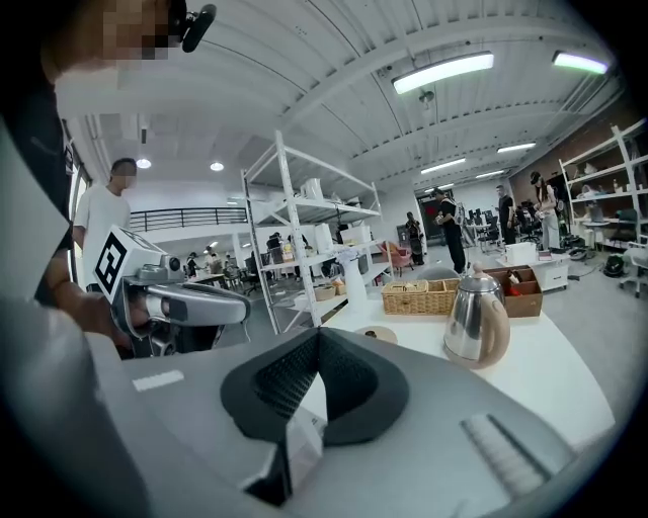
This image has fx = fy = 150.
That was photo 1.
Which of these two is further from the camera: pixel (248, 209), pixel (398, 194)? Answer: pixel (398, 194)
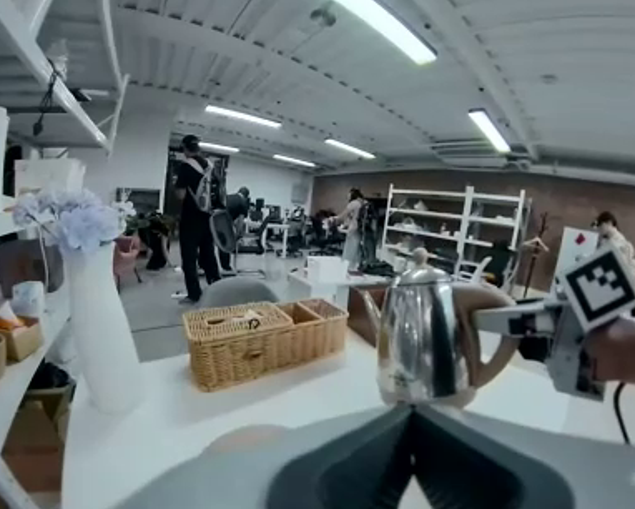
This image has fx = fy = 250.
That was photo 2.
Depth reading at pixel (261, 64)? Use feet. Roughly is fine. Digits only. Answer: 9
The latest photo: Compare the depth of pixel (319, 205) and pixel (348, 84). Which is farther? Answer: pixel (319, 205)
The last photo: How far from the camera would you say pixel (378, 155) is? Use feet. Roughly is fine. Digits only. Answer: 18
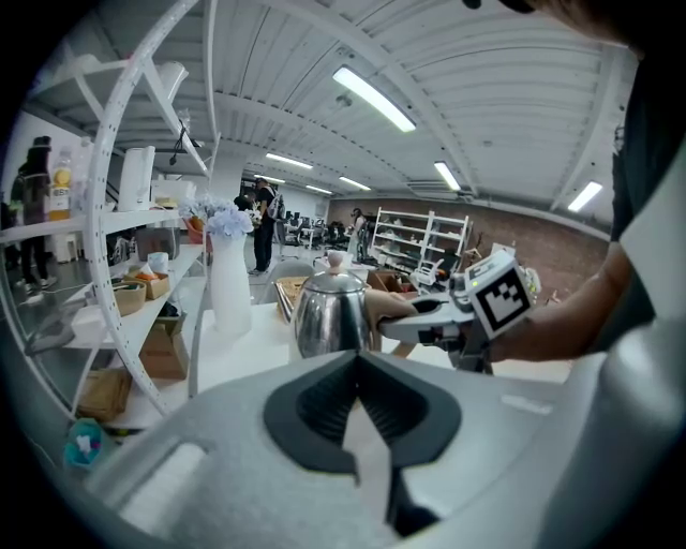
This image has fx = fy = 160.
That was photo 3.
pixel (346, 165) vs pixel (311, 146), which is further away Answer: pixel (346, 165)
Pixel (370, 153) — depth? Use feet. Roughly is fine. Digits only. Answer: 11
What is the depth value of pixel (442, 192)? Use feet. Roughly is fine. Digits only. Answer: 13
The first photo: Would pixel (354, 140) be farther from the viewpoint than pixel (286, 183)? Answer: yep
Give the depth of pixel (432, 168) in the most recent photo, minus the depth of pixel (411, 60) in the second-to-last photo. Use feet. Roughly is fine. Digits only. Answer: 3
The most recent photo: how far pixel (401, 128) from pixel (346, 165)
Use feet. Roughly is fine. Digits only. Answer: 10
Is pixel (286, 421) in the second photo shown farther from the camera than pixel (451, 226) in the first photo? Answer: nope
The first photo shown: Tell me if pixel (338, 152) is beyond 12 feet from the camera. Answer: nope
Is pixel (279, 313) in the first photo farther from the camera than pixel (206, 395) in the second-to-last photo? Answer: yep
